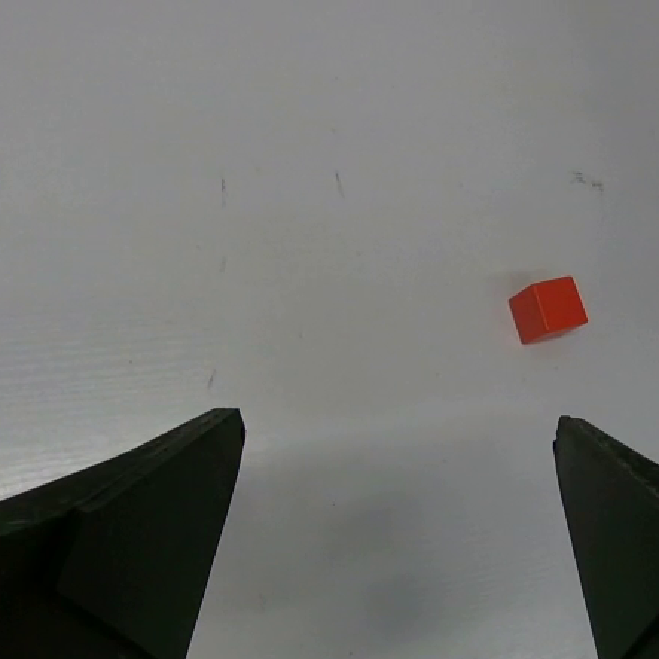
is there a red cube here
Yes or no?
yes
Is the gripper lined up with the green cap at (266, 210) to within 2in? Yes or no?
I don't see any green cap in this image.
